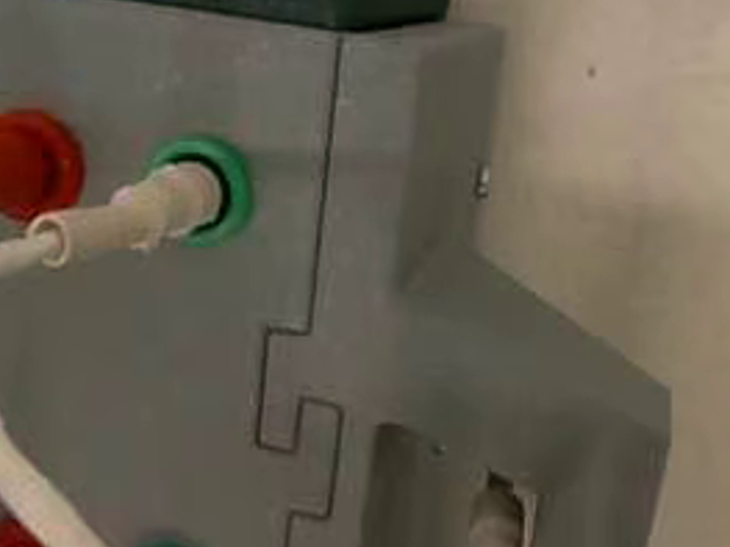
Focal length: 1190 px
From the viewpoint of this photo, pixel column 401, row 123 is 14.3 cm away.
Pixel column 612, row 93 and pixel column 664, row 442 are 9.4 cm apart.
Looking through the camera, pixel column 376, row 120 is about 14.4 cm away.
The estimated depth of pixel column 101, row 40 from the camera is 15.0 cm.
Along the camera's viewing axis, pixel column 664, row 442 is 14.5 cm out.
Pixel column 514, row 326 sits 15.4 cm from the camera.
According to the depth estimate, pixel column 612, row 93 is 22.1 cm from the camera.
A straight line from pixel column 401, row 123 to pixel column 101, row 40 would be 3.8 cm long.
